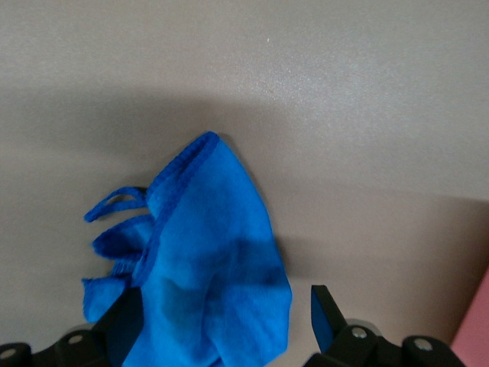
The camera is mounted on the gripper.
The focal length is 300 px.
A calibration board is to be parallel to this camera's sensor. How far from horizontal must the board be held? 15 degrees
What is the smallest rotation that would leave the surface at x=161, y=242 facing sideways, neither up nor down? 79 degrees
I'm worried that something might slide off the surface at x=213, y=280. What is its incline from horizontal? 14 degrees
